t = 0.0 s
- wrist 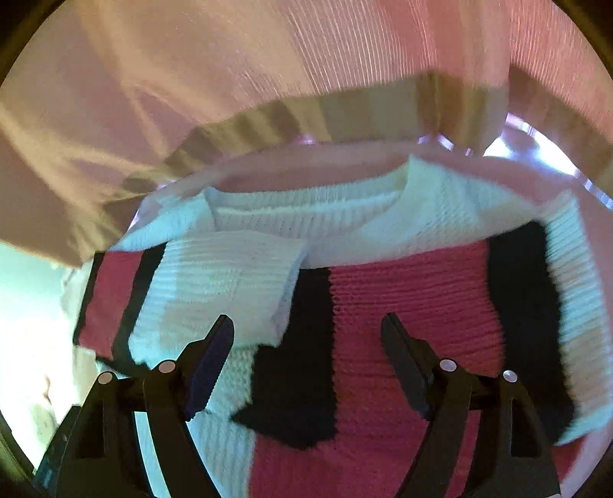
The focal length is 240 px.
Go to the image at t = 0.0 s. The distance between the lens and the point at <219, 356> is 9.2 centimetres.
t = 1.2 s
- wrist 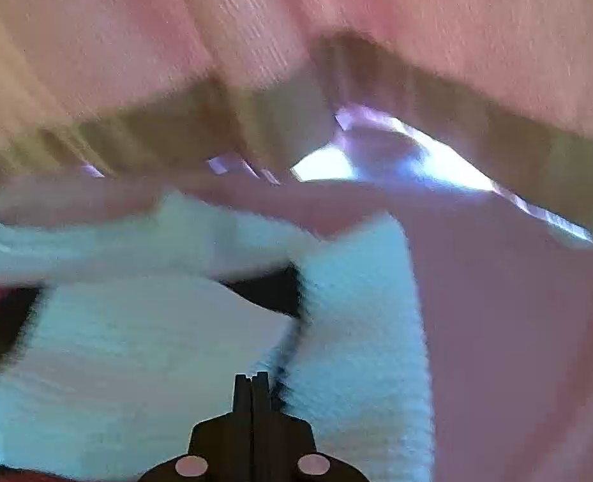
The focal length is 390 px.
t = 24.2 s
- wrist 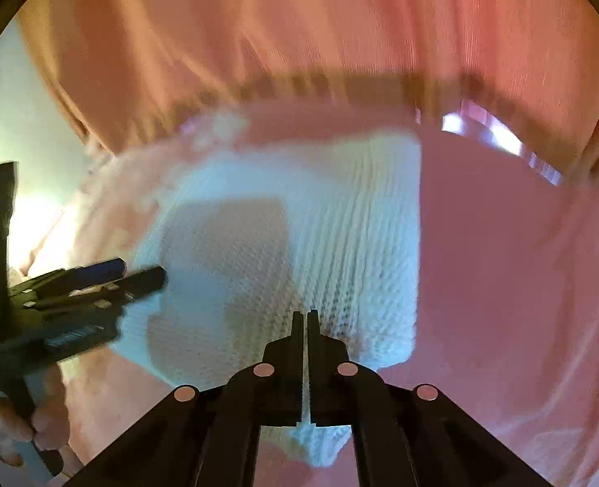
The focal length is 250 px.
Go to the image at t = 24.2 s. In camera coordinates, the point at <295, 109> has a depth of 37.4 centimetres.
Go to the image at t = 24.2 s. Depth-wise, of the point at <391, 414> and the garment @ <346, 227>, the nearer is the point at <391, 414>.
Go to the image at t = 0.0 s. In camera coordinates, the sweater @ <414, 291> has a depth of 13.8 centimetres.
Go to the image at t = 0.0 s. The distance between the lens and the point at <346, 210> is 18.3 centimetres.
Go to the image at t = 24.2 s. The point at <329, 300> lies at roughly 13.9 centimetres from the camera.
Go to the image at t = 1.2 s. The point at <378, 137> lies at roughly 29.5 centimetres from the camera.
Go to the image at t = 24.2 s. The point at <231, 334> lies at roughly 14.4 centimetres from the camera.
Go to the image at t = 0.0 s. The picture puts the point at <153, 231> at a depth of 23.4 centimetres.
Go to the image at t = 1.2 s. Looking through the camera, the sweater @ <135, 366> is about 18.7 centimetres away.
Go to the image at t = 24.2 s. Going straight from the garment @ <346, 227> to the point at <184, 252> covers 12.2 centimetres.
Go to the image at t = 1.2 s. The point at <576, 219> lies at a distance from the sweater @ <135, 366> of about 29.6 centimetres.
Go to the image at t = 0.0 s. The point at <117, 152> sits 19.5 centimetres from the camera.
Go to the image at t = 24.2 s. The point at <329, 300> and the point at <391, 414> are 8.7 centimetres apart.
